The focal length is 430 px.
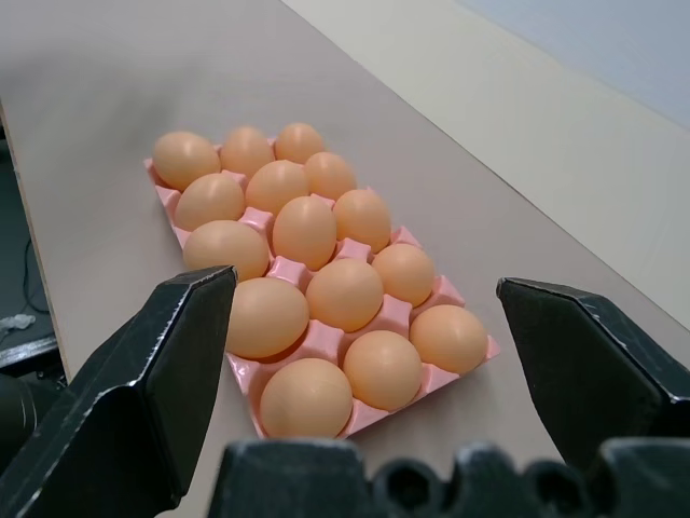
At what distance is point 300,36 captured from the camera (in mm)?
590

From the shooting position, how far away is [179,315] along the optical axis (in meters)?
0.068

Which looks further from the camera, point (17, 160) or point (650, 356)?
point (17, 160)

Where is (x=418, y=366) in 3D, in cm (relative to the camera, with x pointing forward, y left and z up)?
(21.2, -3.9, -5.4)

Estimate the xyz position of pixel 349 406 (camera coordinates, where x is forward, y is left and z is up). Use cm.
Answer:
(19.5, -0.4, -6.8)

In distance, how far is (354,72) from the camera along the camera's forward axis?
536 mm

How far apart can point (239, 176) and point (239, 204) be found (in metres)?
0.031

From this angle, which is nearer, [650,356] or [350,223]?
[650,356]

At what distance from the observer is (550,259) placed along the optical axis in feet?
1.123

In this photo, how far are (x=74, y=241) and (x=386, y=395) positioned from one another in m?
0.222

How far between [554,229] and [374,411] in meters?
0.260

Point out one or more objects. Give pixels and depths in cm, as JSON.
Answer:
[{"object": "carton", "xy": [161, 189], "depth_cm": 27.7}]

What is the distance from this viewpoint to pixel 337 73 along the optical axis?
0.525m

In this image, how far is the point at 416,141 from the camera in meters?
0.443

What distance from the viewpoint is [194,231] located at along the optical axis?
9.34 inches

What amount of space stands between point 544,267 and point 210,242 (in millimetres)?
254

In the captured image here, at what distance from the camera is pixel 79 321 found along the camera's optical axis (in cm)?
23.8

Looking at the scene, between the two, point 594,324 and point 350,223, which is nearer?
point 594,324
